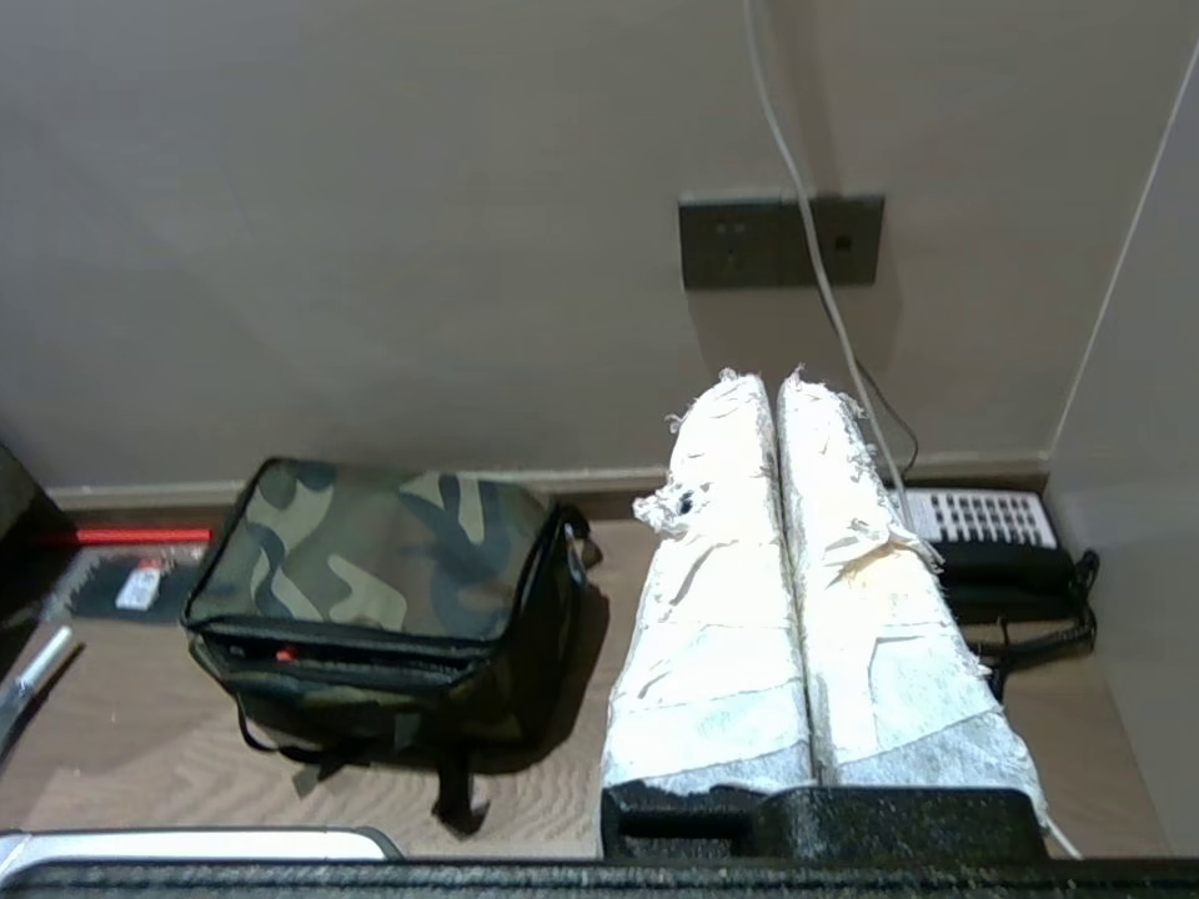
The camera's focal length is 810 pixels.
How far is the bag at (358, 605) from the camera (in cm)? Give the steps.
True size ~ 35.8 cm
Edges: (207, 549), (567, 684)
Apparent size = sqrt((567 - 207)**2 + (684 - 549)**2) = 384 px
Depth = focal length * true size / apparent size = 810 * 35.8 / 384 = 75.5 cm
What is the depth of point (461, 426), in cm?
87.8
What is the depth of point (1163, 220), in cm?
65.5
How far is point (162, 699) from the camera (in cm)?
82.3
